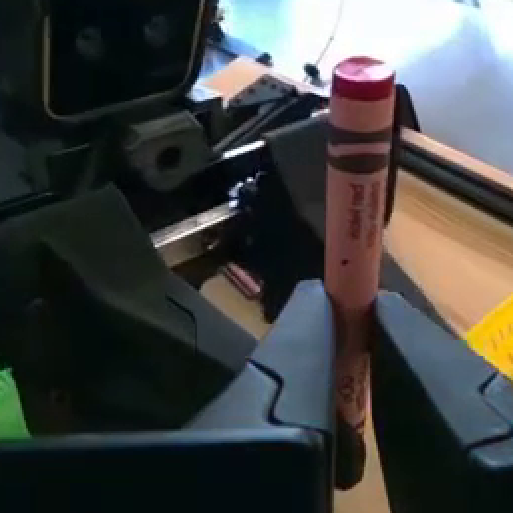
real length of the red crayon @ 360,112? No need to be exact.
around 6 centimetres

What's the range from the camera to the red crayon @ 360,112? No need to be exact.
Maybe 9 centimetres.

